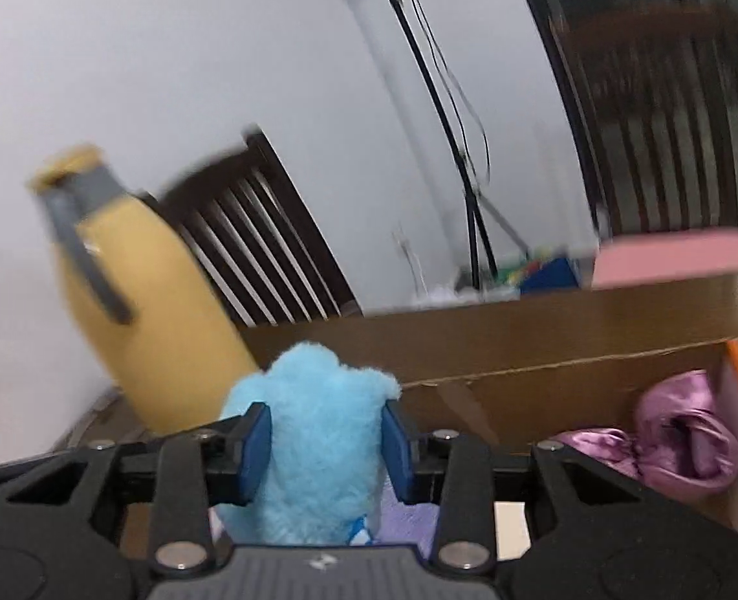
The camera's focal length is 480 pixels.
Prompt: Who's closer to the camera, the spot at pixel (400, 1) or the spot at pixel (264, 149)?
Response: the spot at pixel (264, 149)

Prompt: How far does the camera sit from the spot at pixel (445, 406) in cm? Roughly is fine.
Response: approx. 31 cm

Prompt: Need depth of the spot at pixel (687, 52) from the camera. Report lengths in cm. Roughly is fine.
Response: approx. 72 cm

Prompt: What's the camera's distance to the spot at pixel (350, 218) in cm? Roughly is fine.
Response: approx. 136 cm

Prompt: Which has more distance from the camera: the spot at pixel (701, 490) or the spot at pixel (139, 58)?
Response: the spot at pixel (139, 58)

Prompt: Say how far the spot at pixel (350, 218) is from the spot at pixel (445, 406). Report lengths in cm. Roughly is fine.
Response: approx. 110 cm

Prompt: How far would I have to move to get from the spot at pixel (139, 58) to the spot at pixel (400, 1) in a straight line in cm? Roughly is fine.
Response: approx. 94 cm

